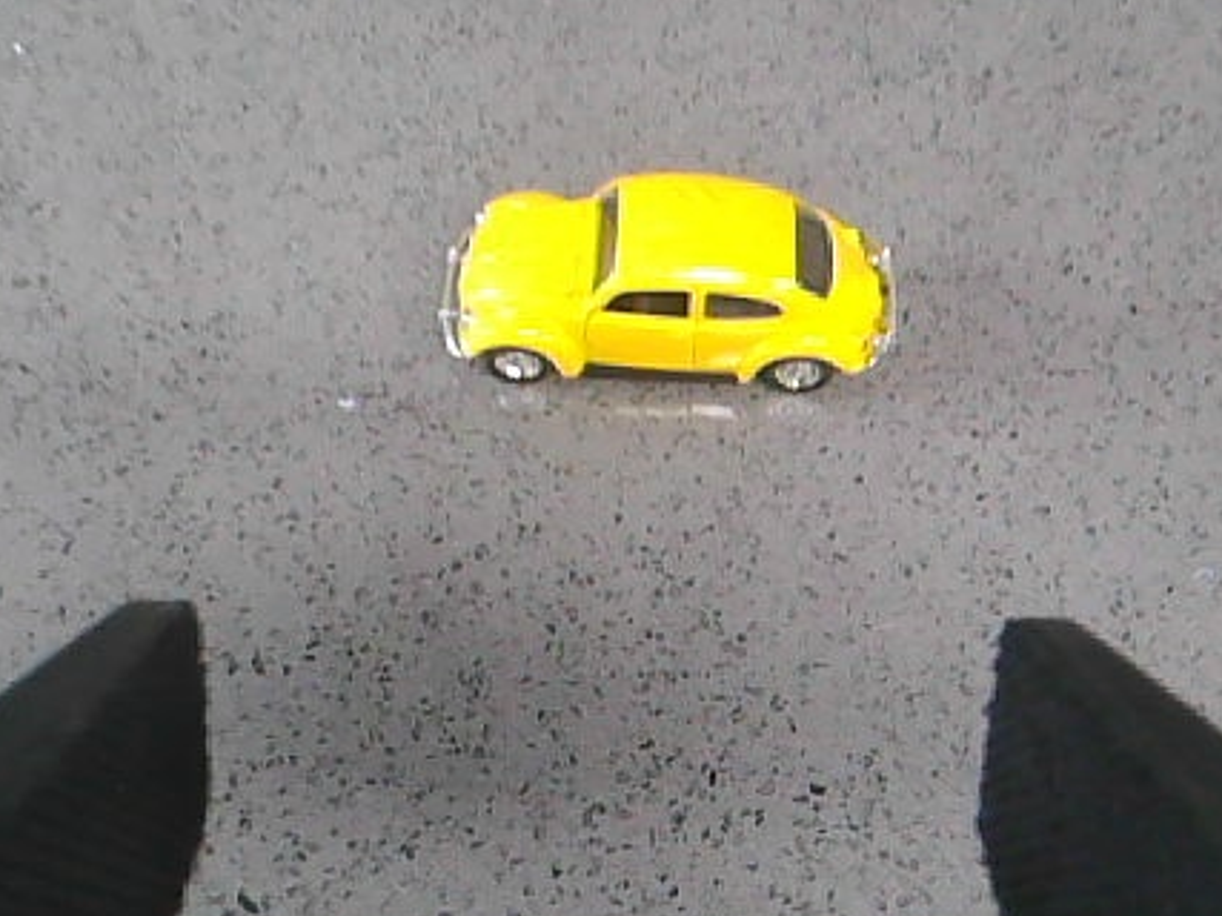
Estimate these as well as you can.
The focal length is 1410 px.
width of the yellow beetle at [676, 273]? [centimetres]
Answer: ~4.8 cm
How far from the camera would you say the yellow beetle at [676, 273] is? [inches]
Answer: ~12.8 in
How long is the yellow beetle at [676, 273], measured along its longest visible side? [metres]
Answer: ~0.111 m
